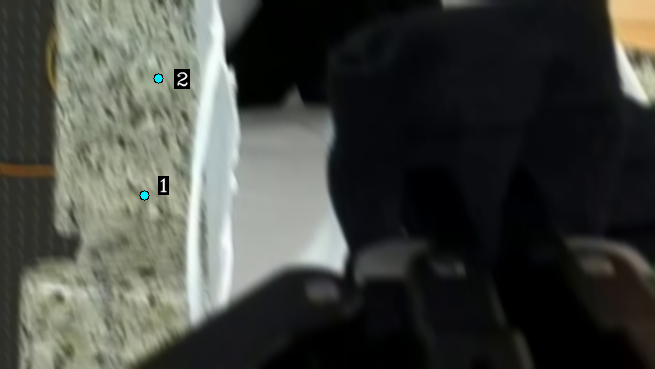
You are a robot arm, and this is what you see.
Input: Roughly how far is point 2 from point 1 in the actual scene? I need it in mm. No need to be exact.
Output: roughly 91 millimetres
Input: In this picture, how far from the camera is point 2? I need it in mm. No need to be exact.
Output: roughly 631 millimetres
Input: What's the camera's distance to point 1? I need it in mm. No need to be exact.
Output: roughly 666 millimetres
